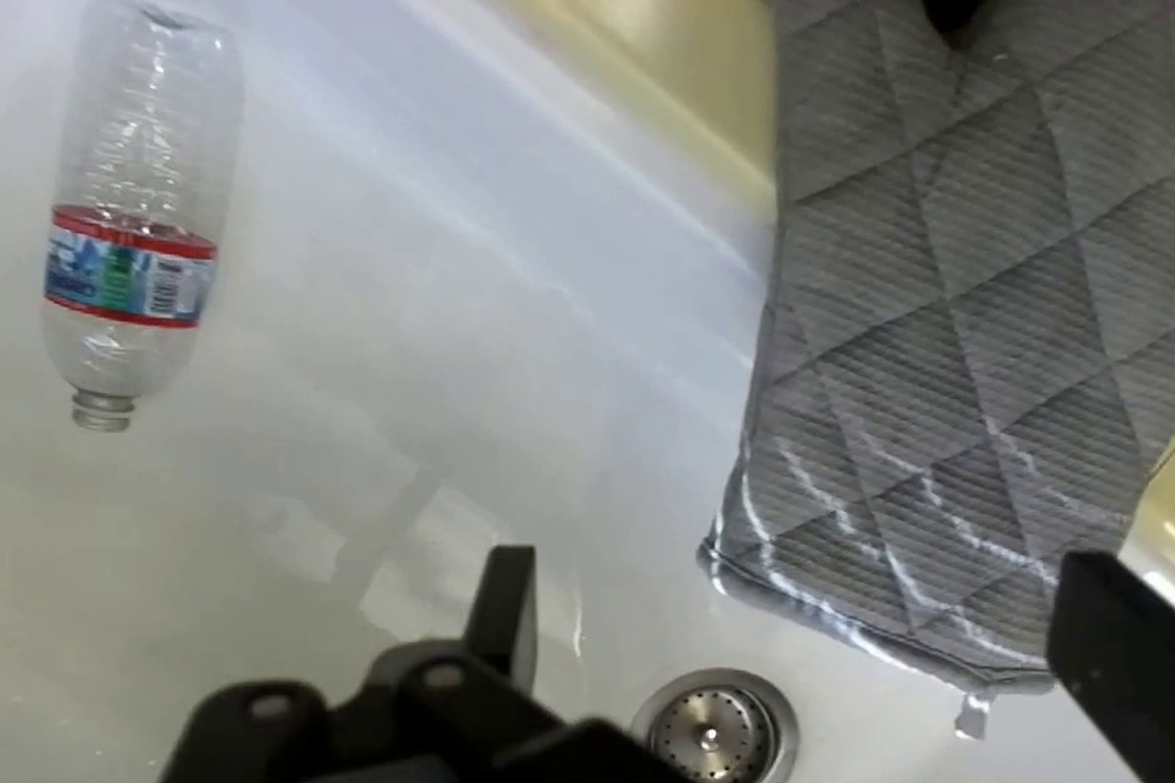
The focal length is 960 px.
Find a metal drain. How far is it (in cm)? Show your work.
Position in the image: (715, 737)
Opposite edges: (667, 684), (789, 772)
Span in the image = sqrt((789 - 667)^2 + (772 - 684)^2) = 150 px
Physical span ≈ 10.0 cm
Distance from the camera = focal length * physical span / span in the image = 960 * 10.0 / 150 = 64.0 cm
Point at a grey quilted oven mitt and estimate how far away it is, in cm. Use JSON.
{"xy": [969, 291], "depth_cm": 31.4}
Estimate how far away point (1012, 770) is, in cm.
56.4
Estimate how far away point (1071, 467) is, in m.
0.330
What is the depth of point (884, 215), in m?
0.307
